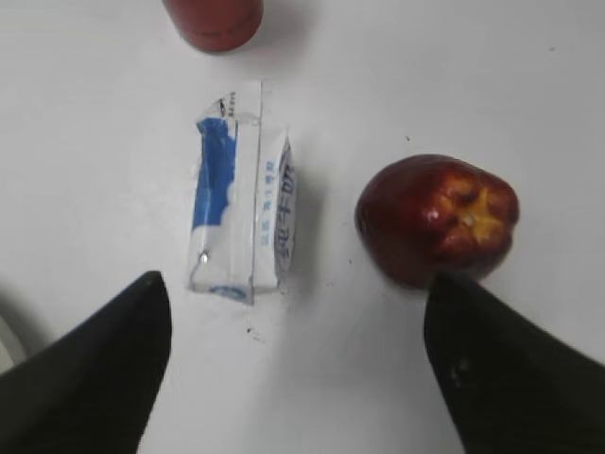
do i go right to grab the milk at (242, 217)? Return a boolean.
false
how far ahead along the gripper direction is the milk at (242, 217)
About 38 mm, forward only.
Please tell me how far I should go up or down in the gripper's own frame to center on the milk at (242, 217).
8 mm up in the wrist view.
